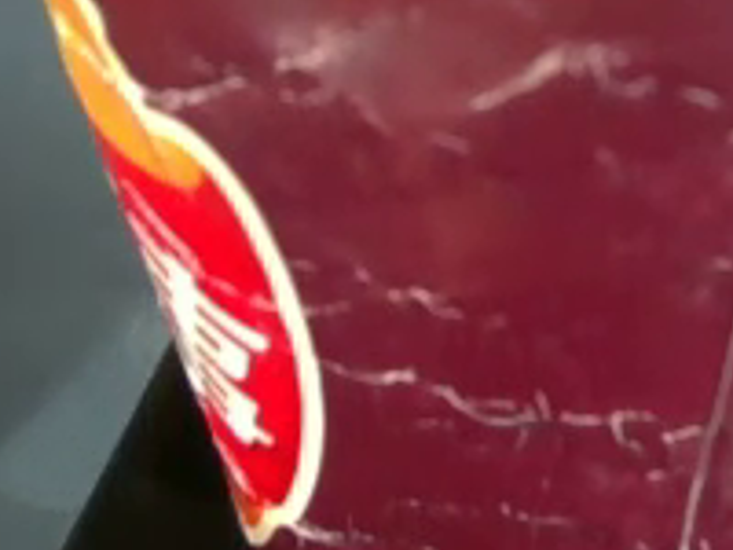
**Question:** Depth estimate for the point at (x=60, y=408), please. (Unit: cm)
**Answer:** 29.0 cm or so.

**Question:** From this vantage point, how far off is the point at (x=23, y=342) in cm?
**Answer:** Depth: 30.1 cm.

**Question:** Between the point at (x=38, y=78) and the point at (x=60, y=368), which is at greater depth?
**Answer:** The point at (x=38, y=78), I'd say.

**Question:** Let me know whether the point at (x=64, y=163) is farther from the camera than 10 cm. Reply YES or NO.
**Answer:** YES

